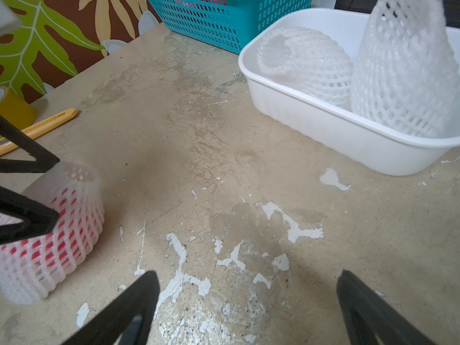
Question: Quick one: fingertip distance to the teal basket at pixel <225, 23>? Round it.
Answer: 14 in

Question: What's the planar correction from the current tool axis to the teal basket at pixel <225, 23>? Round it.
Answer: left by 1 in, up by 6 in

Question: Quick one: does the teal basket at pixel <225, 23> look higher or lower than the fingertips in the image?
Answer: higher

